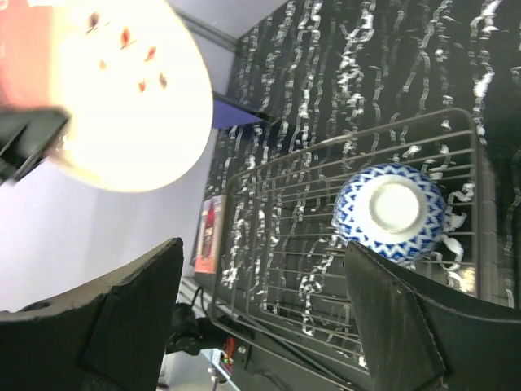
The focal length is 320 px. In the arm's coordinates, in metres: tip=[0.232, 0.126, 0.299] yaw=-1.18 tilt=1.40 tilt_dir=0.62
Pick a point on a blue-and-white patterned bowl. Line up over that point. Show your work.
Blue-and-white patterned bowl: at (389, 207)
Spot straight below the gripper: (502, 287)
Error right in the image ~ -0.038 m
Error up in the image ~ 0.072 m
Image right, in the arm's axes = (cos(yaw), sin(yaw)) = (cos(-1.18), sin(-1.18)) = (0.381, -0.925)
Image up, in the arm's axes = (-sin(yaw), cos(yaw)) = (0.925, 0.381)
Move = error right * image right + error up * image up = -0.038 * (0.381, -0.925) + 0.072 * (0.925, 0.381) = (0.052, 0.063) m
Goal = tip + move = (0.232, 0.126) + (0.052, 0.063) = (0.284, 0.189) m
Distance to move = sqrt(0.052**2 + 0.063**2) = 0.082 m
Lined up before the move (within 0.02 m)? 0.082 >= 0.02, so no
